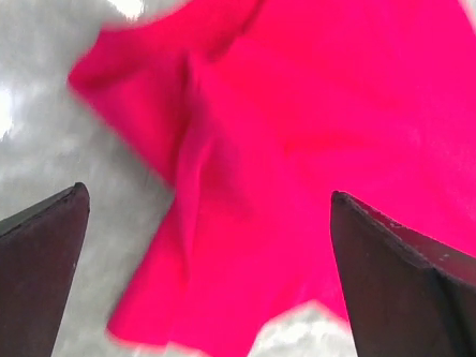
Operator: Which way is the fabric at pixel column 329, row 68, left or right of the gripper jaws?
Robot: Right, as far as I can tell.
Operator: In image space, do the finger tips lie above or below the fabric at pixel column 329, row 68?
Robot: The finger tips appear below the fabric at pixel column 329, row 68 in the picture.
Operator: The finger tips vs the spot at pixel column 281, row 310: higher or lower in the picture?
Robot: In the picture, the finger tips appear higher than the spot at pixel column 281, row 310.
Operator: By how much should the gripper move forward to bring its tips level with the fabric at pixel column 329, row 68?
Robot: 5.3 inches or so.
